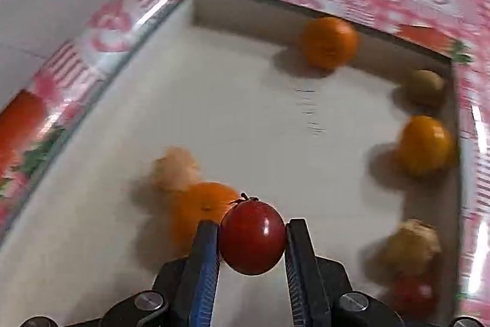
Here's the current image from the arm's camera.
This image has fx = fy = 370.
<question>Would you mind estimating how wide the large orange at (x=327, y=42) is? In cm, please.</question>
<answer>4.0 cm</answer>
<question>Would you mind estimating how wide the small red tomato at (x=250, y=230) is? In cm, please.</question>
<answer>2.2 cm</answer>
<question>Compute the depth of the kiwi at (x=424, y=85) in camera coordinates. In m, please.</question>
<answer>0.245 m</answer>
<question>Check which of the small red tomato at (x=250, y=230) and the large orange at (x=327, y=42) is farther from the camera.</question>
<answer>the large orange</answer>
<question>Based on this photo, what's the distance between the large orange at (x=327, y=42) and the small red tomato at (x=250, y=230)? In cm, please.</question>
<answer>17.3 cm</answer>
